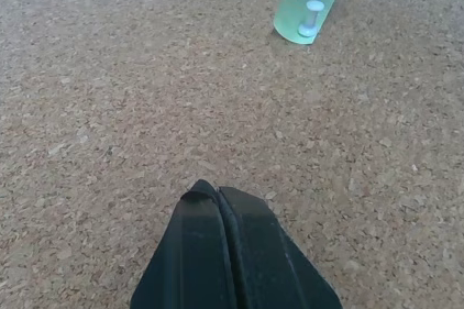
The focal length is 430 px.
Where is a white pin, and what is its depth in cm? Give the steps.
Position in the image: (308, 28)
Edge pixels: (305, 36), (317, 0)
Apparent size = sqrt((317 - 305)**2 + (36 - 0)**2) = 38 px
Actual size ~ 1.5 cm
Distance = focal length * actual size / apparent size = 430 * 1.5 / 38 = 17.0 cm
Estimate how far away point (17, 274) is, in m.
0.101
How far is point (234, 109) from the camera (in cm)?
14.1
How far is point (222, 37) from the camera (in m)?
0.172
